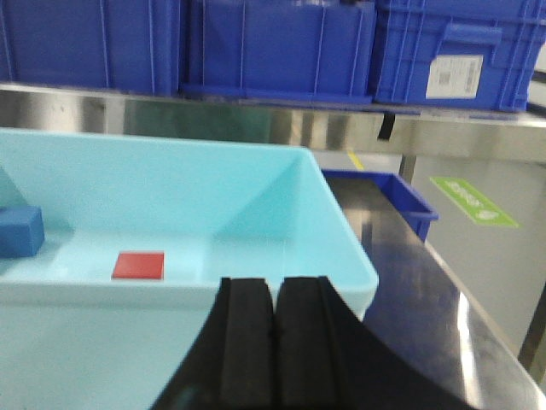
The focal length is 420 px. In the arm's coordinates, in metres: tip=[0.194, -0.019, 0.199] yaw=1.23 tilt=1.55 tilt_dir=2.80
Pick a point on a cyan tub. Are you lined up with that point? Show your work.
Cyan tub: at (171, 184)
Spot straight below the gripper: (272, 295)
Gap right in the image ≈ -0.096 m
Gap up in the image ≈ 0.297 m
Image right, in the arm's axes = (cos(yaw), sin(yaw)) = (cos(1.23), sin(1.23)) = (0.334, 0.942)
Image up, in the arm's axes = (-sin(yaw), cos(yaw)) = (-0.942, 0.334)
Move = gap right · image right + gap up · image up = -0.096 · (0.334, 0.942) + 0.297 · (-0.942, 0.334) = (-0.312, 0.009) m
New position = tip + move = (0.194, -0.019) + (-0.312, 0.009) = (-0.118, -0.010) m
Length of the move = √((-0.312)² + 0.009²) = 0.312 m
Lined up (within 0.02 m)? 0.312 ≥ 0.02, so no
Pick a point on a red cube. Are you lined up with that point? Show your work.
Red cube: at (138, 264)
Spot straight below the gripper: (272, 295)
Gap right in the image ≈ -0.096 m
Gap up in the image ≈ 0.182 m
Image right, in the arm's axes = (cos(yaw), sin(yaw)) = (cos(1.23), sin(1.23)) = (0.334, 0.942)
Image up, in the arm's axes = (-sin(yaw), cos(yaw)) = (-0.942, 0.334)
Move = gap right · image right + gap up · image up = -0.096 · (0.334, 0.942) + 0.182 · (-0.942, 0.334) = (-0.204, -0.030) m
New position = tip + move = (0.194, -0.019) + (-0.204, -0.030) = (-0.010, -0.049) m
Length of the move = √((-0.204)² + (-0.030)²) = 0.206 m
Lined up (within 0.02 m)? 0.206 ≥ 0.02, so no
